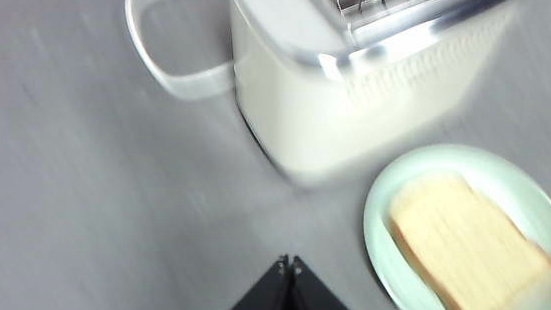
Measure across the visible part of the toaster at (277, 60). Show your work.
Real span ≈ 38.5 cm
Edge pixels: (143, 60), (486, 60)
Apparent span = 486 − 143 = 343 px
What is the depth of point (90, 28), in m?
0.593
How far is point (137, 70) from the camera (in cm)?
56.1
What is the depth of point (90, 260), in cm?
43.6
